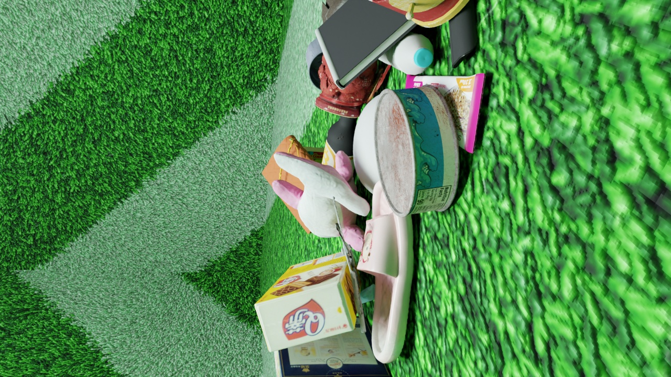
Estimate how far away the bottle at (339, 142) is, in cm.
81.9
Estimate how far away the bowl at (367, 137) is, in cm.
67.6
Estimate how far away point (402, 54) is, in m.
0.538
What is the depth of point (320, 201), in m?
0.695
